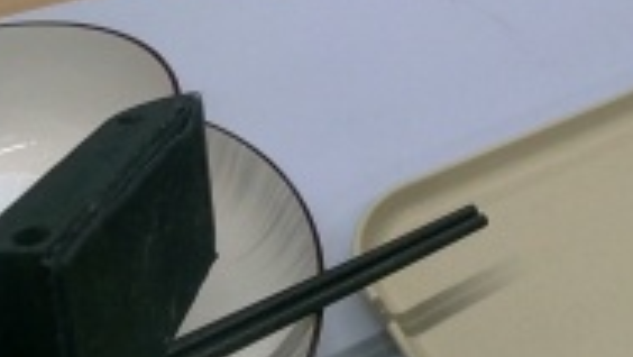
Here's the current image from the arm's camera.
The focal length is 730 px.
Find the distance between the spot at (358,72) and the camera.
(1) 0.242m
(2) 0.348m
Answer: 2
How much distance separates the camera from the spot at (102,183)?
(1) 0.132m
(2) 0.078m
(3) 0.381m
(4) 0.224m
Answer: 2
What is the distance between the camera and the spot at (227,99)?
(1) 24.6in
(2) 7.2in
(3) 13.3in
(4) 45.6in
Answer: 3
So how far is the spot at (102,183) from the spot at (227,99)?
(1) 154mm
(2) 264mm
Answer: 2
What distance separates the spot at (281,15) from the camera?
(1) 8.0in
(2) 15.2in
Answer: 2
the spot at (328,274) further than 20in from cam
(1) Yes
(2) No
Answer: 2
